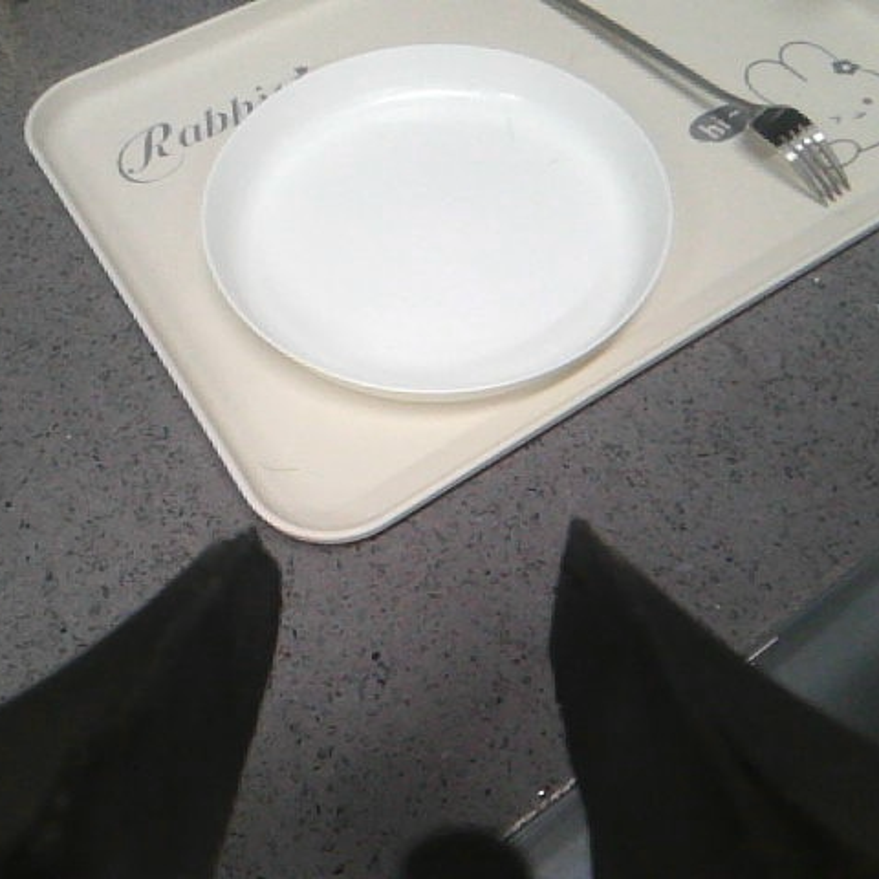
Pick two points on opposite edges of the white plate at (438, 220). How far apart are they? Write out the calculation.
Actual size: about 18.1 cm
Edge pixels: (204, 222), (669, 222)
Size in pixels = 669 - 204 = 465 px
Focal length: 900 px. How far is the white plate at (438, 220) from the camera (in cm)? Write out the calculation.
Distance from the camera = focal length * actual size / size in pixels = 900 * 18.1 / 465 = 35.0 cm
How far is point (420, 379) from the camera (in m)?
0.327
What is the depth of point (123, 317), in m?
0.351
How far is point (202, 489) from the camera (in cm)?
31.0
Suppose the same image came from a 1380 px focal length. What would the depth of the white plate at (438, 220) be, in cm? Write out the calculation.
Distance from the camera = focal length * actual size / size in pixels = 1380 * 18.1 / 465 = 53.7 cm
